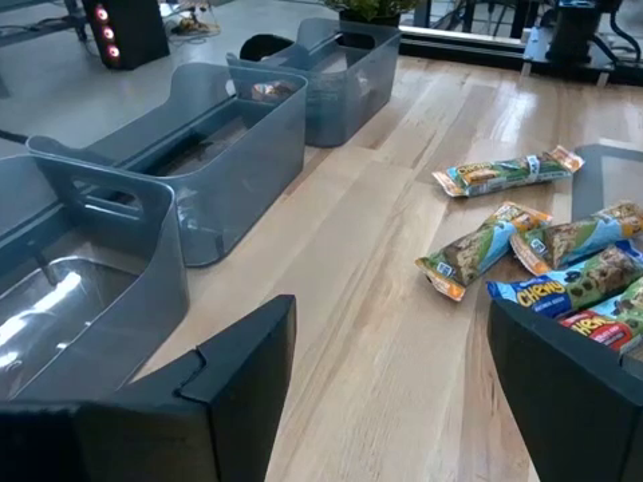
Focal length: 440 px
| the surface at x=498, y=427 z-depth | 21.7 cm |
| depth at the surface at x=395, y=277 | 30.8 cm |
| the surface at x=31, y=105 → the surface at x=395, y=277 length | 289.6 cm |
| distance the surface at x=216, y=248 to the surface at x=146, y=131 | 15.0 cm |
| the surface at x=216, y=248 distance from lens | 32.2 cm |
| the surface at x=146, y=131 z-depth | 39.9 cm |
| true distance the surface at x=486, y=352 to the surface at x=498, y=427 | 4.8 cm |
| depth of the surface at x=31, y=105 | 255.4 cm |
